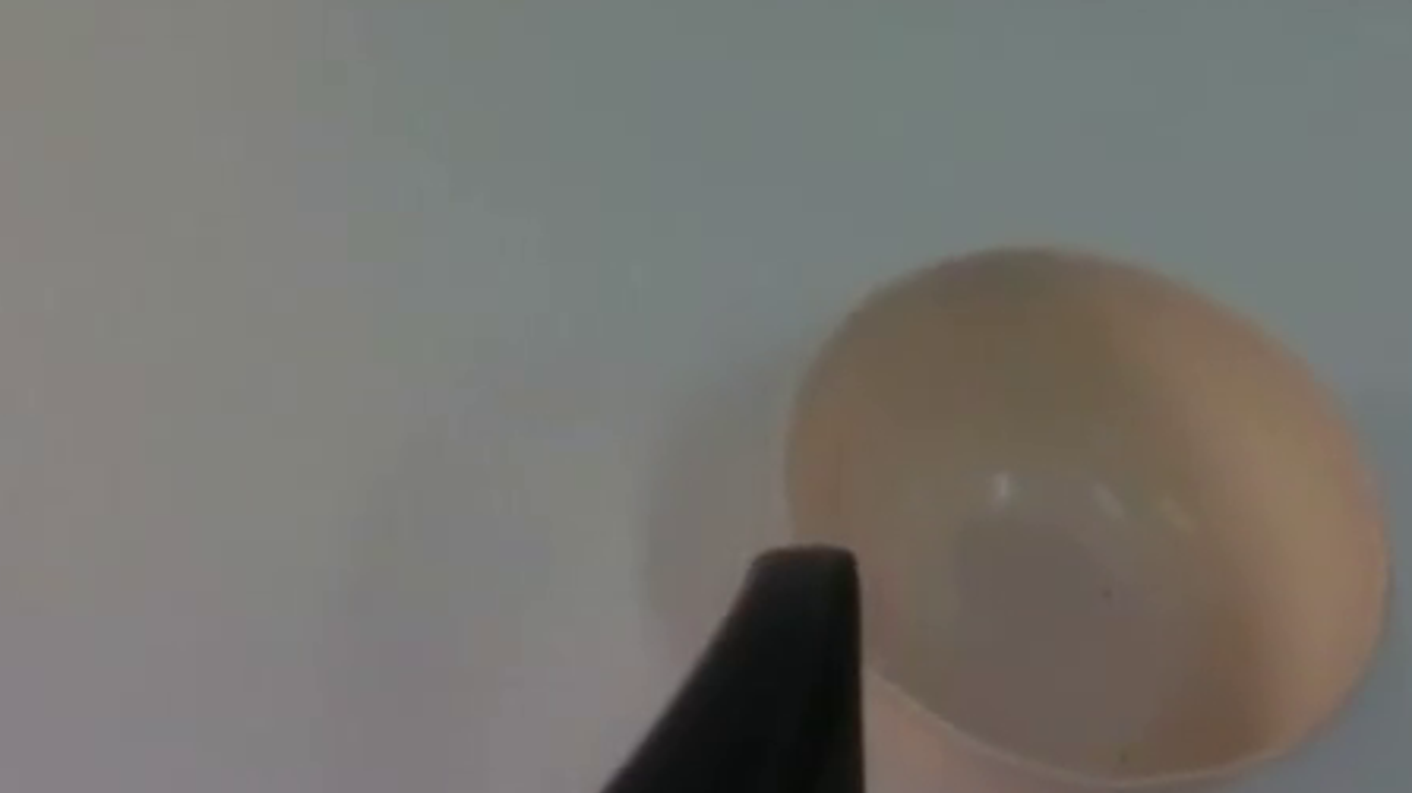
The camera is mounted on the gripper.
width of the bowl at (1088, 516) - 0.149 m
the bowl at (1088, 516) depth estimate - 0.520 m
